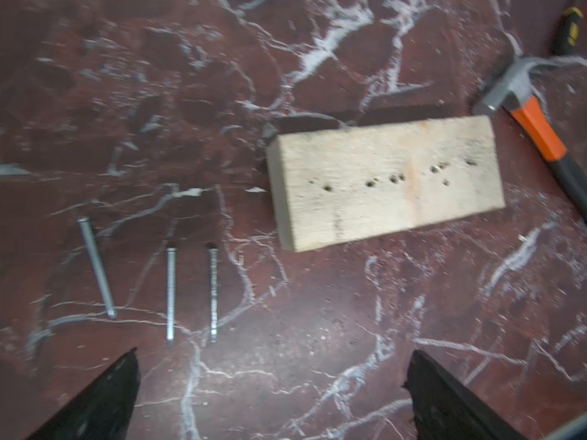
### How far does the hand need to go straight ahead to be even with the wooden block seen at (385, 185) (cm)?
13.6 cm along the approach axis.

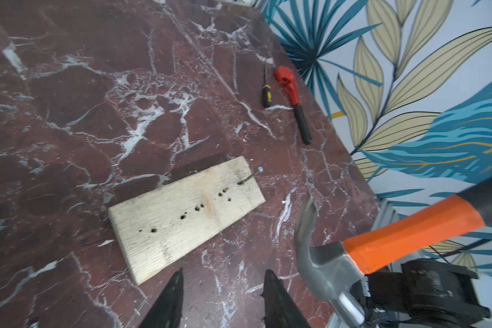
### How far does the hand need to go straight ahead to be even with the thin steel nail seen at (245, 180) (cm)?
19.2 cm along the approach axis.

